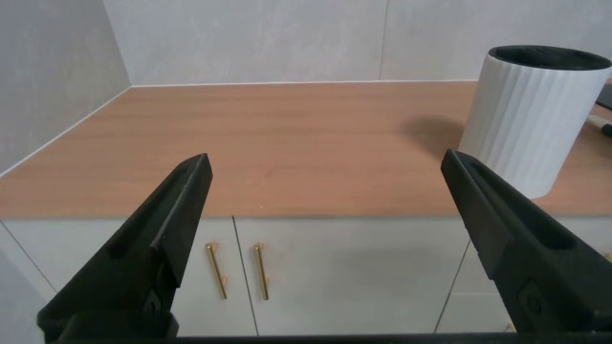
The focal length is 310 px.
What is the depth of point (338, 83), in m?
0.933
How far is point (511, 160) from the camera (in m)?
0.446
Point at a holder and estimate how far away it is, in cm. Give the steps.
Position in the image: (531, 114)
Endpoints: (478, 82), (578, 133)
Span in pixels = sqrt((578 - 478)^2 + (133 - 82)^2) = 112 px
True span ≈ 14.6 cm
Distance = focal length * true span / span in pixels = 310 * 14.6 / 112 = 40.4 cm
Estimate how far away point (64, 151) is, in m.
0.623
